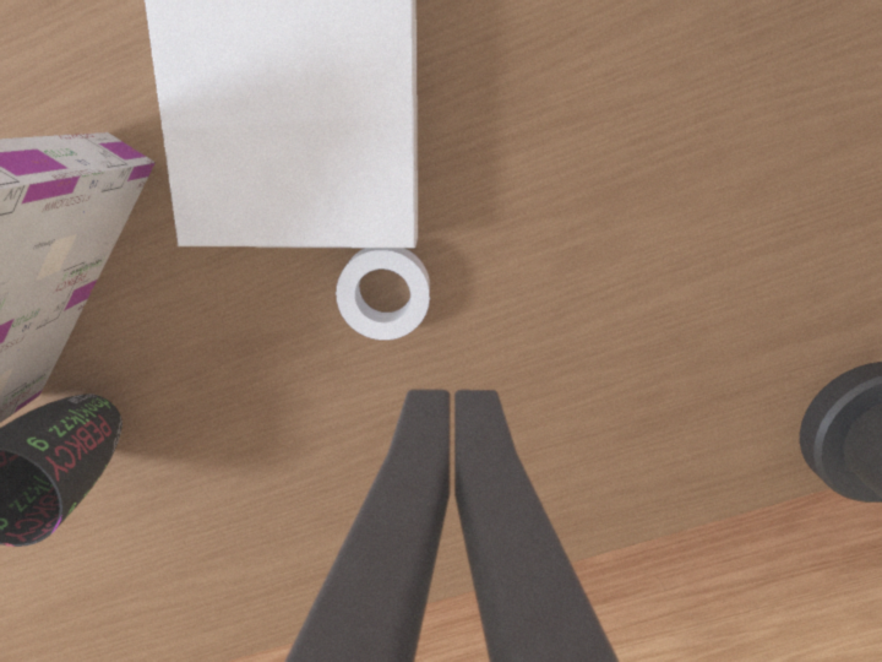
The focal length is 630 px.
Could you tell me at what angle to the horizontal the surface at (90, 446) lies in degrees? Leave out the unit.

86

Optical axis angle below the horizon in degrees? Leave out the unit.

71

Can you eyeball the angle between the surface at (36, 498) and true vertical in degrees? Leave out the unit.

4

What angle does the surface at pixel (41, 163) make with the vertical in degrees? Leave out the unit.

0

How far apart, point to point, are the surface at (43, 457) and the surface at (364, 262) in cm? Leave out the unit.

19.2

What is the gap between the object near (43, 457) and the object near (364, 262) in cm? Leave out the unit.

15.8

